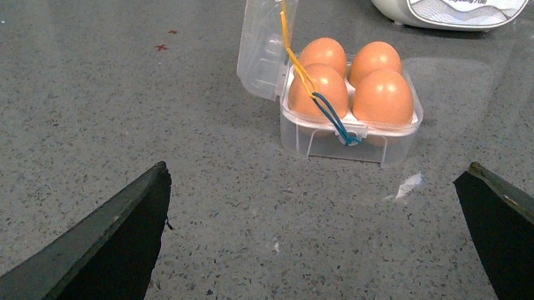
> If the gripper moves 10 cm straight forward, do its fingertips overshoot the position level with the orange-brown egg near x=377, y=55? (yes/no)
No.
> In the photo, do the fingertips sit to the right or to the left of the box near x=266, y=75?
right
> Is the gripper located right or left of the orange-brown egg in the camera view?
left
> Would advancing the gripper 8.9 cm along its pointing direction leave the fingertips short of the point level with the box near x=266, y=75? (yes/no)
Yes.
